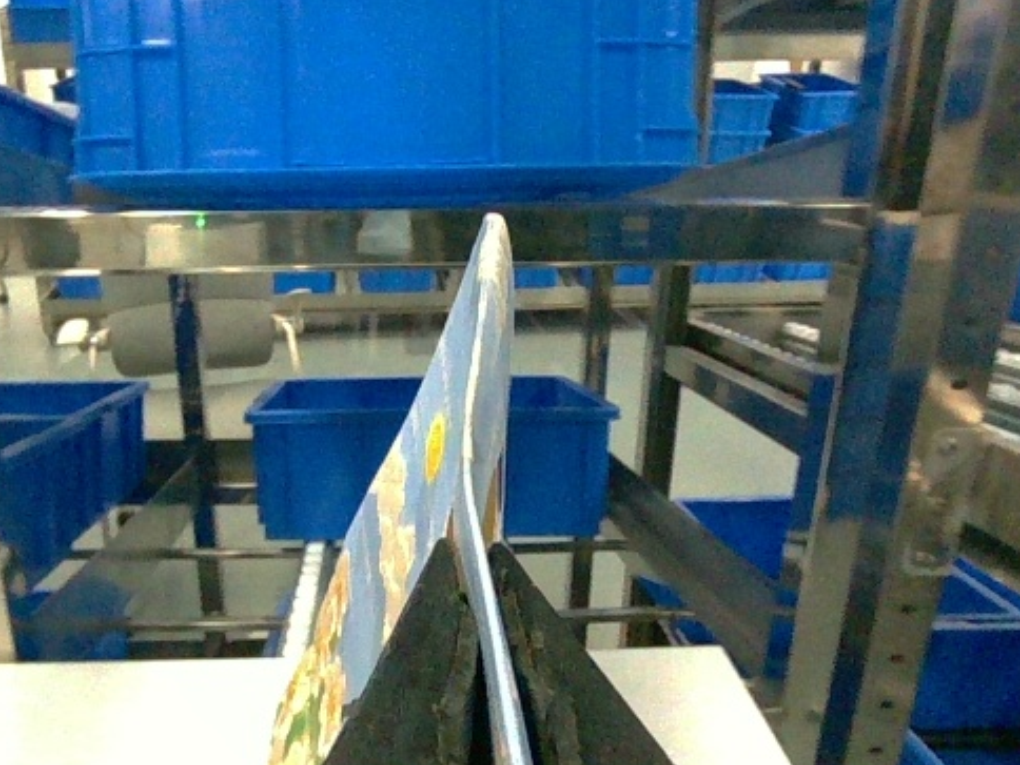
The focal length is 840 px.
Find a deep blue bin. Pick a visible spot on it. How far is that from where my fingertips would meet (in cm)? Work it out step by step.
Where the fingertips would meet: at (467, 558), depth ≈ 10.1 cm
Deep blue bin: at (458, 57), depth ≈ 52.9 cm
Forward = object depth − fingertip depth = 52.9 − 10.1 = 42.8 cm
Right of the fingertips ≈ 3.2 cm
Down from the fingertips ≈ -21.8 cm
Distance = √(forward² + right² + down²) = √(42.8² + 3.2² + (-21.8)²) = 48.1 cm
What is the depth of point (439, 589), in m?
0.09
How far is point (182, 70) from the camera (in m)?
0.53
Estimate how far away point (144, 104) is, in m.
0.53
